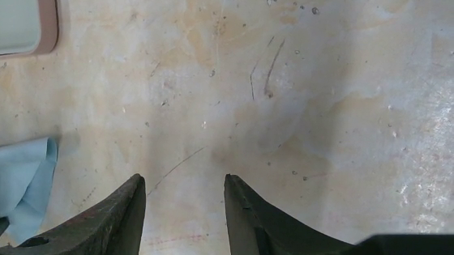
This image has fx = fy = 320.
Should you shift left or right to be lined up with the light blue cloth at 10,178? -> left
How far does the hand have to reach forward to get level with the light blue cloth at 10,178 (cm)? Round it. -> 5 cm
